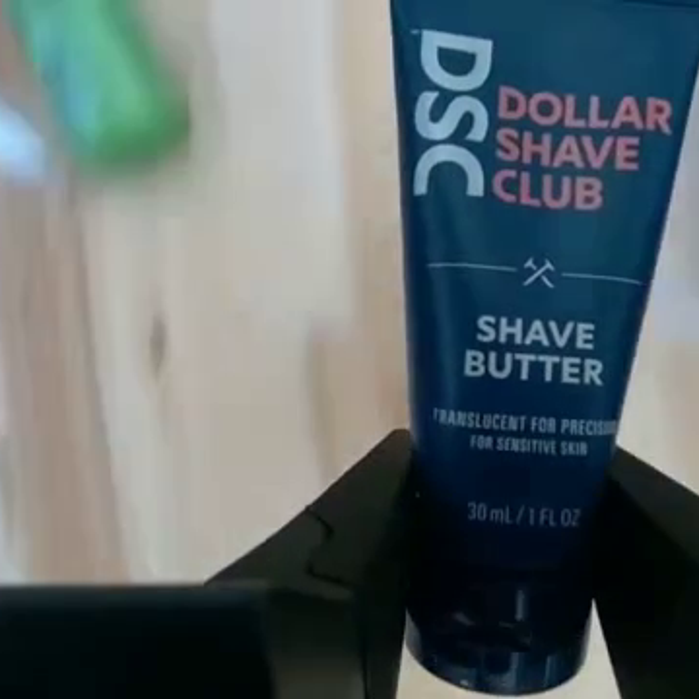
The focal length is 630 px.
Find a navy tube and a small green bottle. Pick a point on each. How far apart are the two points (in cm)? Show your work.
Navy tube: pixel (546, 84), depth ~ 6.9 cm
Small green bottle: pixel (115, 94), depth ~ 19.7 cm
Offset in the image plane ~ 12.5 cm
Depth offset = 19.7 - 6.9 = 12.8 cm
Distance = sqrt(offset in the image plane**2 + depth offset**2) = sqrt(12.5**2 + 12.8**2) = 17.9 cm
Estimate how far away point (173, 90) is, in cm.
22.1
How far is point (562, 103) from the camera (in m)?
0.069
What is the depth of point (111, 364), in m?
0.224
